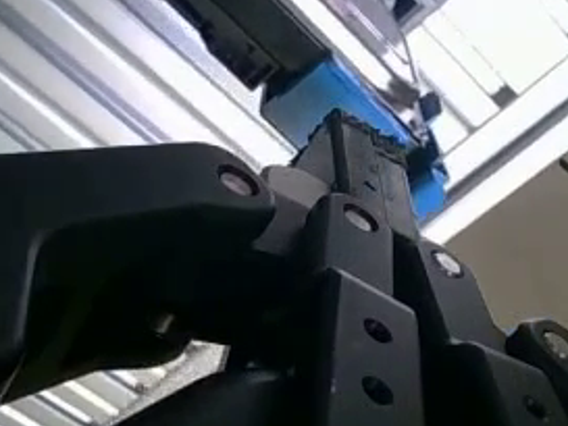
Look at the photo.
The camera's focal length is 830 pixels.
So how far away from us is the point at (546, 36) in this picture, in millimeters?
324 mm
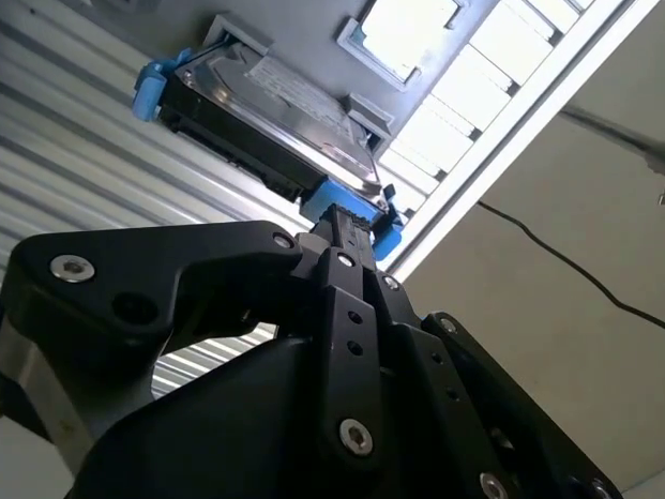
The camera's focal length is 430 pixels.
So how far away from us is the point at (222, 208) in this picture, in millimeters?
344 mm
